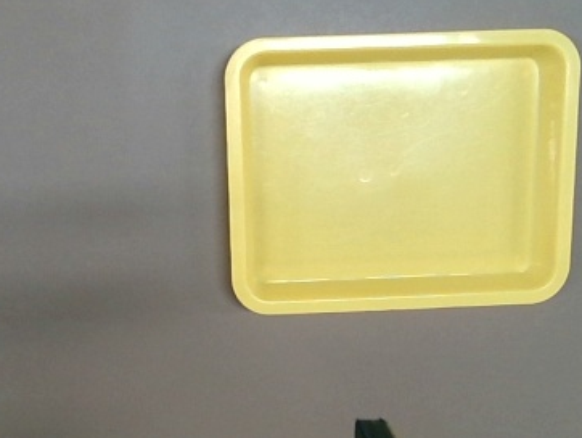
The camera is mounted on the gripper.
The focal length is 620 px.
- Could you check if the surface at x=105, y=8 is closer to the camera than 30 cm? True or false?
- False.
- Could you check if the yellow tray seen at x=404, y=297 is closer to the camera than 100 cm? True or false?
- True.
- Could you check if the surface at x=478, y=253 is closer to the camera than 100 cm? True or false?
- True.
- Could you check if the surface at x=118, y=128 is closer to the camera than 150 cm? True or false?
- True.
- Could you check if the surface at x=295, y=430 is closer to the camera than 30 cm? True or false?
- False.
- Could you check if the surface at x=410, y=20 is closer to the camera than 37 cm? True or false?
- False.
